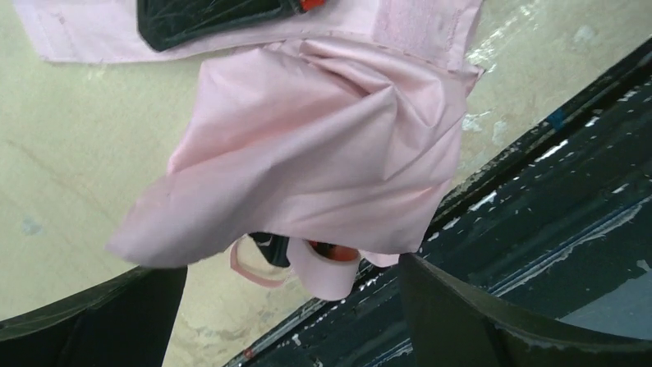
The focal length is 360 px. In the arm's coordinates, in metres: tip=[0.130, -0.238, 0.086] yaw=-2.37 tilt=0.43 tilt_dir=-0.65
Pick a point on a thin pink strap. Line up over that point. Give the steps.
Thin pink strap: at (271, 283)
Where the gripper would land: (305, 186)
Offset right in the image ≈ -0.025 m
Offset up in the image ≈ -0.079 m
Image right, in the arm's axes = (cos(yaw), sin(yaw)) = (cos(-2.37), sin(-2.37)) = (-0.717, -0.697)
Image up, in the arm's axes = (-sin(yaw), cos(yaw)) = (0.697, -0.717)
Move = offset right * image right + offset up * image up = -0.025 * (-0.717, -0.697) + (-0.079) * (0.697, -0.717) = (-0.037, 0.074) m
Goal = tip + move = (0.130, -0.238) + (-0.037, 0.074) = (0.093, -0.164) m
Distance to move = sqrt((-0.037)^2 + 0.074^2) = 0.083 m
Lined up to begin with (within 0.02 m)? 0.083 >= 0.02, so no
